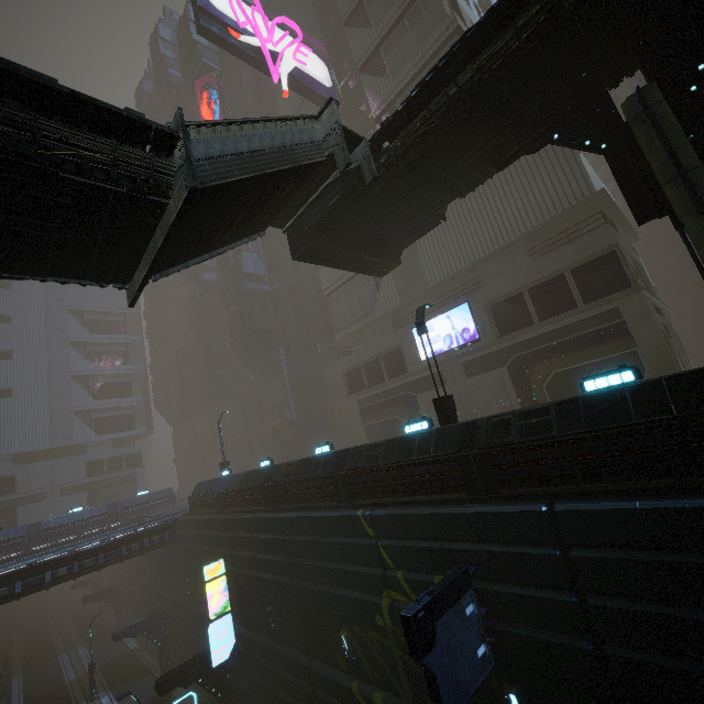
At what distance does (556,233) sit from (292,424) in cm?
3161

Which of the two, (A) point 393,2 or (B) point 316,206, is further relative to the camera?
(A) point 393,2

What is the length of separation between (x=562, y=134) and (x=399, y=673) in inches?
715

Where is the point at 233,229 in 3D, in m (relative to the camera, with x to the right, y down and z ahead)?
(-4.02, -4.16, 11.95)

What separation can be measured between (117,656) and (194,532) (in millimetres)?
23078

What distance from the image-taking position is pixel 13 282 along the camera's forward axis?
57.6 meters

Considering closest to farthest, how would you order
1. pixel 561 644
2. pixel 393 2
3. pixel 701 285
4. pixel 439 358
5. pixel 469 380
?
pixel 561 644, pixel 469 380, pixel 439 358, pixel 393 2, pixel 701 285

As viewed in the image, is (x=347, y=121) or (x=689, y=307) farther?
(x=689, y=307)

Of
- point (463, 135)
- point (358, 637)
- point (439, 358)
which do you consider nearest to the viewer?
point (463, 135)

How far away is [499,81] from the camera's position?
401 inches

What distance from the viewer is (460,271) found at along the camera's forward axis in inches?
1004

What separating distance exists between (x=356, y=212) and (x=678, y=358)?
1974 centimetres

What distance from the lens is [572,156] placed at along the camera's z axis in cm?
2084

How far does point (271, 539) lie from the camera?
16.8 m

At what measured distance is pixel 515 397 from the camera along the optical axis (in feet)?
76.4

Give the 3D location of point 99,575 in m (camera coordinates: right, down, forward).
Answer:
(-35.19, 31.20, 49.06)

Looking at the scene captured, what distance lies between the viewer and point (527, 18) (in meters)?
9.04

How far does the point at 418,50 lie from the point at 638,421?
1357 inches

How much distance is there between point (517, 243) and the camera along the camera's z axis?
23094 millimetres

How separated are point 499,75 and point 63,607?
274 feet

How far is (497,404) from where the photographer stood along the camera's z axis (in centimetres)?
2409

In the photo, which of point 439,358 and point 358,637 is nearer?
point 358,637

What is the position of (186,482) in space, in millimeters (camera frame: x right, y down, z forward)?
(-31246, 24603, 66438)
